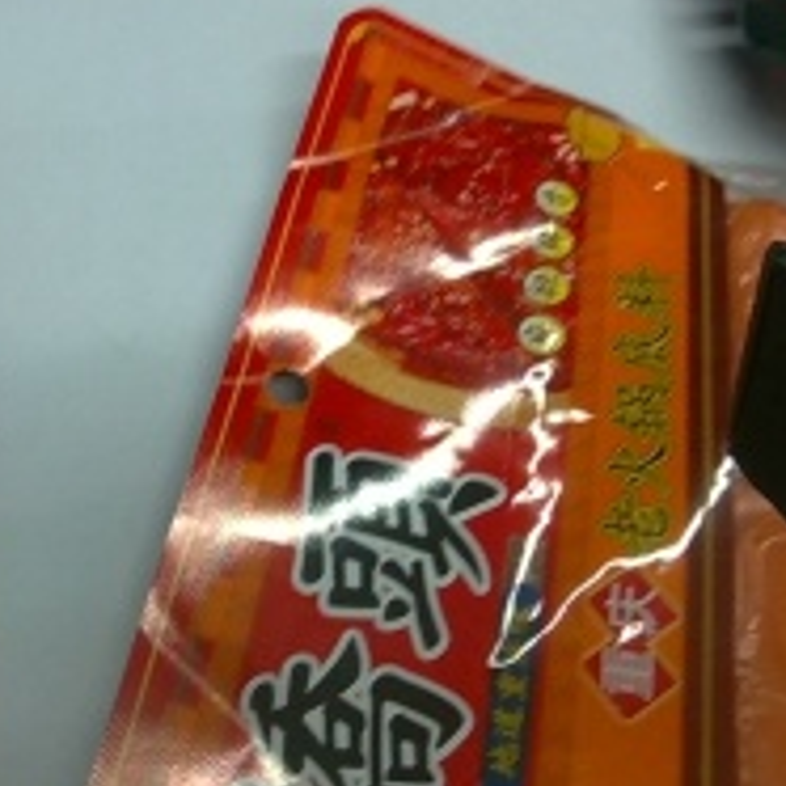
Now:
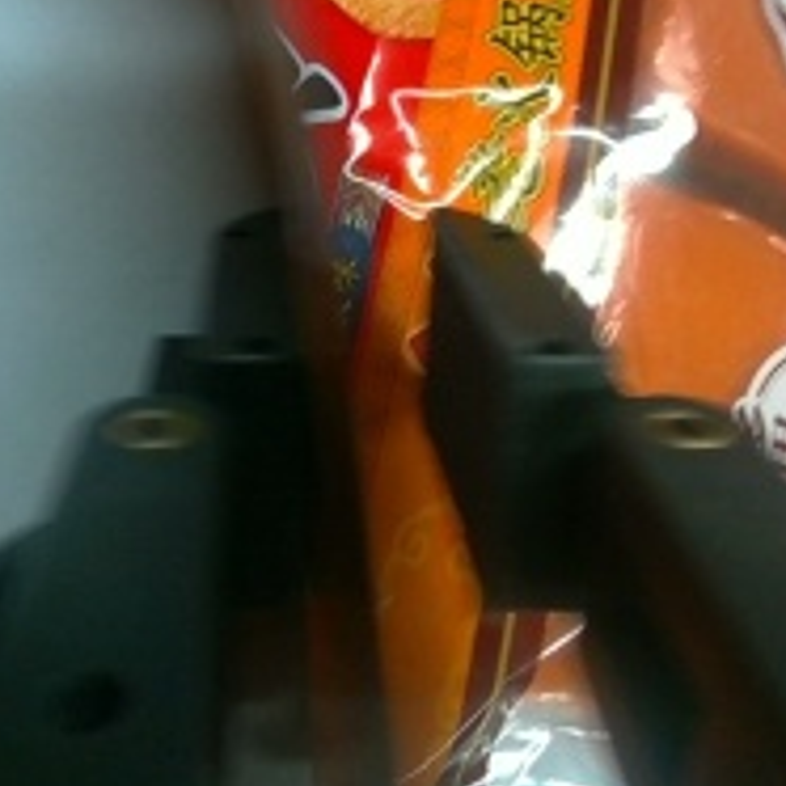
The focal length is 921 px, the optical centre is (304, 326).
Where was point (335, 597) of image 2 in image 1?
out of view
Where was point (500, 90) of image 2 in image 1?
[625, 461]
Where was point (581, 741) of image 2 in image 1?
out of view
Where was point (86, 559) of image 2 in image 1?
on the gripper
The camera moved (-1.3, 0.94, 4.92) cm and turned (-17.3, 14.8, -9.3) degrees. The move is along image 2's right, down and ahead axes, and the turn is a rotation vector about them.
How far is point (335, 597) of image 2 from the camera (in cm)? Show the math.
Match in image 1: out of view, so can't triangulate
Depth by eye ≈ 9.0 cm
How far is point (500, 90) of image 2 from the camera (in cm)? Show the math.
Match in image 1: (625, 461)
Lens distortion: small
Without the rotation = (625, 461) rotated by (17.3, -14.8, 9.3) degrees = (372, 209)
Disparity in x = 372 - 500 = -128 px
Pixels from centre = 372 - 304 = 68 px
Depth = (focal length * move right - pixels from centre * move ahead) / disparity = (921 * (-1.3) - 68 * 4.92) / (-128) = (-1197.3 - 334.56) / (-128) = -1531.86 / (-128) = 12.0 cm
